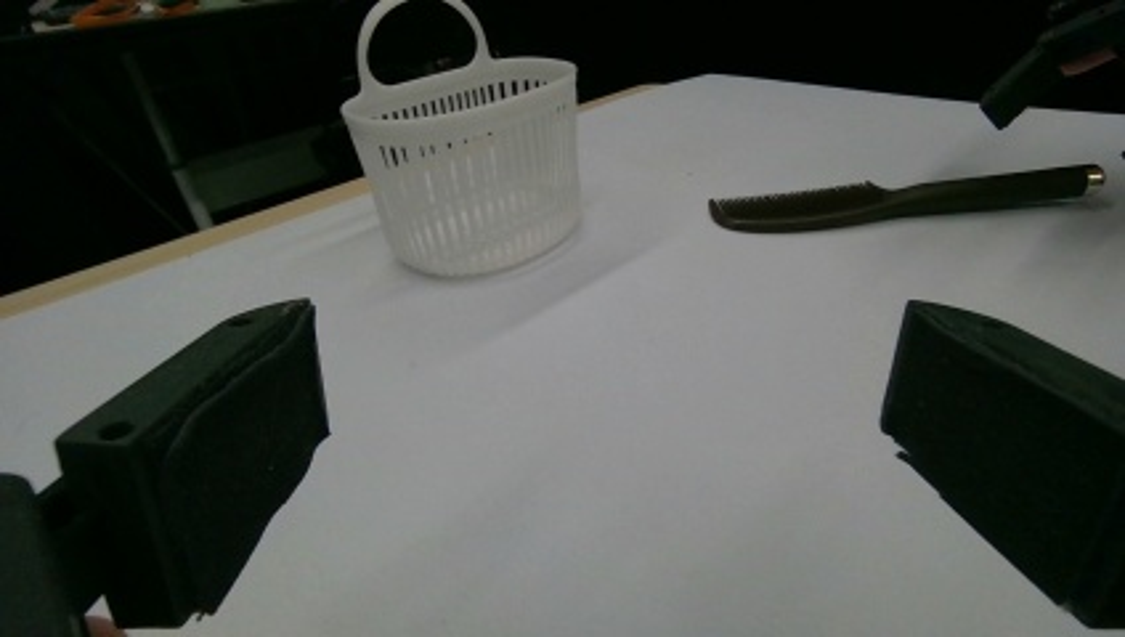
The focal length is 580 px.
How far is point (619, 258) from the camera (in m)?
0.34
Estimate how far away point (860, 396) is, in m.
0.23
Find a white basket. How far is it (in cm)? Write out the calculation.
Position in the image: (463, 134)
Edge pixels: (355, 140), (575, 131)
Size in pixels = √((575 - 355)² + (140 - 131)²) = 220 px
Real size ≈ 11.9 cm
Depth = focal length · real size / size in pixels = 580 · 11.9 / 220 = 31.4 cm
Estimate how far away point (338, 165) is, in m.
1.43
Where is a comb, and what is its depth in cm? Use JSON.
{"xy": [853, 205], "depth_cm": 35.2}
